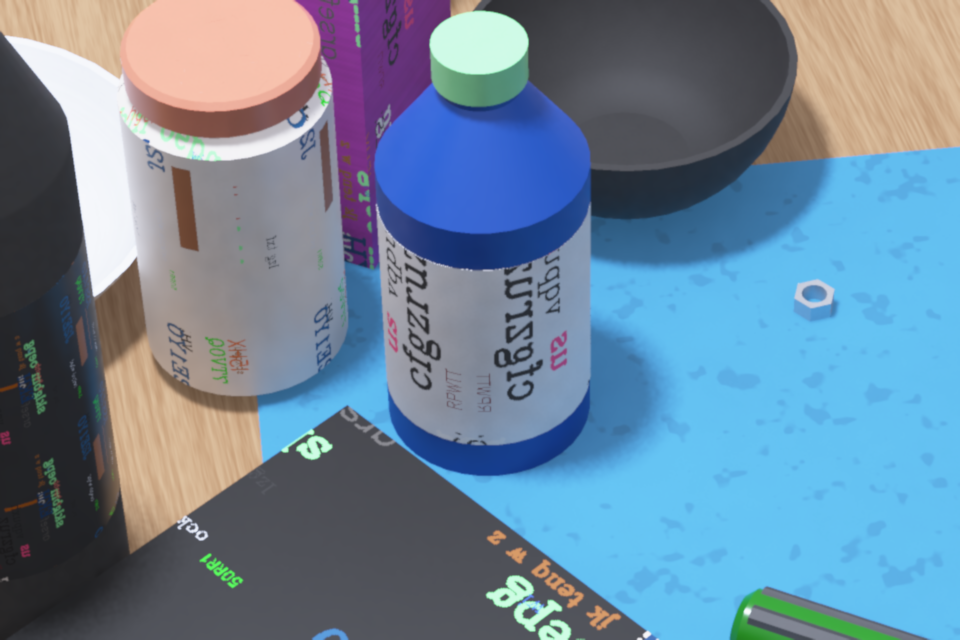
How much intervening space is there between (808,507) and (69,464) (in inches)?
9.74

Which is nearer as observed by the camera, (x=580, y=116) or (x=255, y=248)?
(x=255, y=248)

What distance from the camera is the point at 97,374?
101.7cm

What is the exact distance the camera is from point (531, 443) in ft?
3.633

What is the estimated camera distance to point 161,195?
3.542ft

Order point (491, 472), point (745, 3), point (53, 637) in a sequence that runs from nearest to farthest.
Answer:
point (53, 637)
point (491, 472)
point (745, 3)

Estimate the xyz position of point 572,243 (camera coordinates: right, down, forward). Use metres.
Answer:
(0.029, -0.024, 1.060)

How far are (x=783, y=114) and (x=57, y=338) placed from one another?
0.310m

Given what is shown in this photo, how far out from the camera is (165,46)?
1.070 metres

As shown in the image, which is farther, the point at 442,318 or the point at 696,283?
the point at 696,283

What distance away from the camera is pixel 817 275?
1.179m

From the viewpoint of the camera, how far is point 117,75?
1.270 m

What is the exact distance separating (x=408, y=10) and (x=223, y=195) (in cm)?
11.6

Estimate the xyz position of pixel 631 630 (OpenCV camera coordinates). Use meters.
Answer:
(0.047, 0.096, 1.035)

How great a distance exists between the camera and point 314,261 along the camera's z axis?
1.108m

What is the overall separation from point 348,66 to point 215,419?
5.05 inches

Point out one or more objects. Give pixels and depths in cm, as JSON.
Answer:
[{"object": "bottle", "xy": [485, 259], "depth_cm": 104.5}, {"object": "jar", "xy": [234, 192], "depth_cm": 107.0}]

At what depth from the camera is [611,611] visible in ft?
3.415
